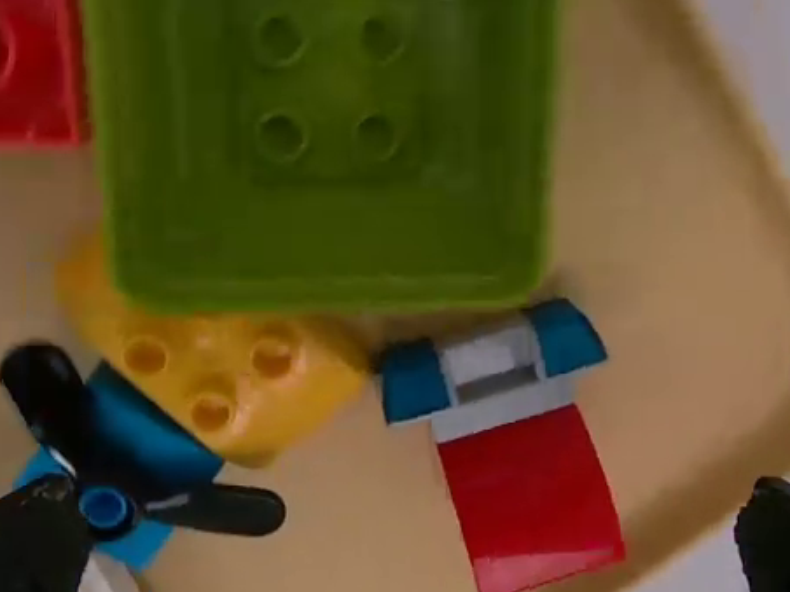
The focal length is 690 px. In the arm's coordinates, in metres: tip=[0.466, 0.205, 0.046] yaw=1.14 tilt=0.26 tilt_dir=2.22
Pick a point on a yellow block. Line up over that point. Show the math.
Yellow block: pixel (247, 379)
Where the gripper would land: (375, 373)
Offset right in the image ≈ -0.026 m
Offset up in the image ≈ 0.004 m
Image right, in the arm's axes = (cos(yaw), sin(yaw)) = (cos(1.14), sin(1.14)) = (0.418, 0.909)
Image up, in the arm's axes = (-sin(yaw), cos(yaw)) = (-0.909, 0.418)
Move = offset right × image right + offset up × image up = -0.026 × (0.418, 0.909) + 0.004 × (-0.909, 0.418) = (-0.015, -0.022) m
New position = tip + move = (0.466, 0.205) + (-0.015, -0.022) = (0.451, 0.183) m
Length of the move = √((-0.015)² + (-0.022)²) = 0.027 m
Lined up before the move (within 0.02 m)? 0.027 ≥ 0.02, so no
